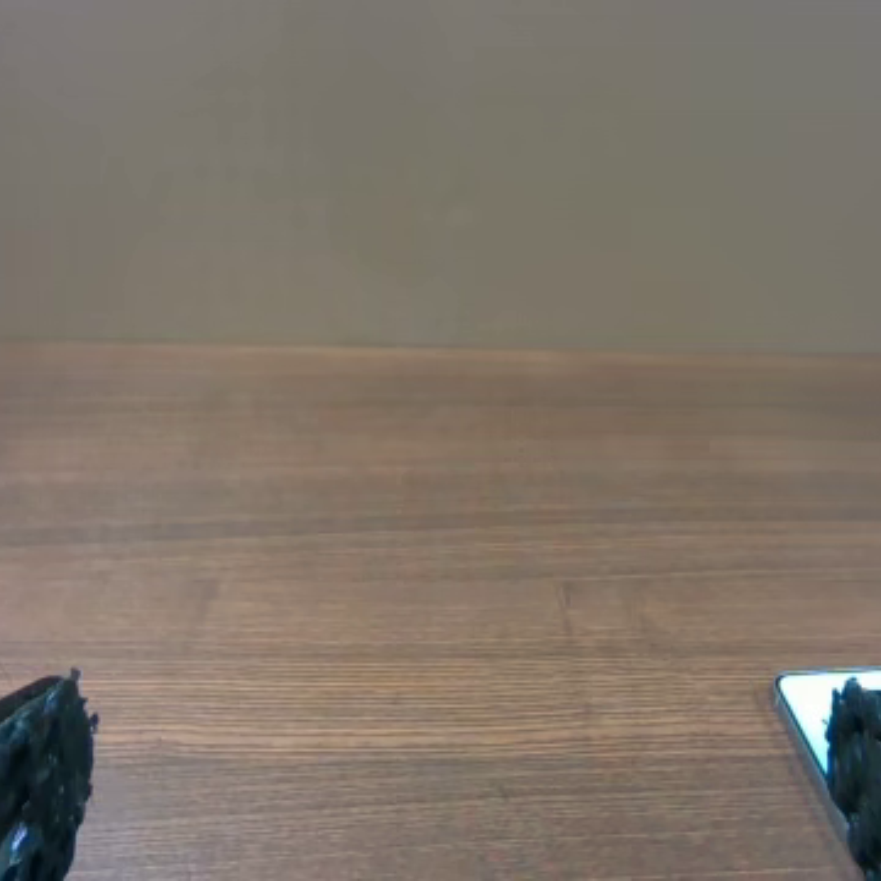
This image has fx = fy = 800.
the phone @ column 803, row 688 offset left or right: 135 mm to the right
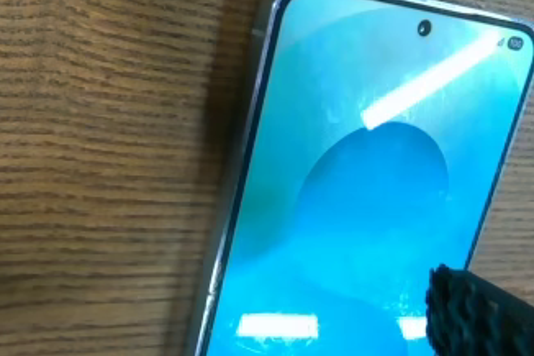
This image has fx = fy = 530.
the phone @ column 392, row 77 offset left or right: 43 mm to the right
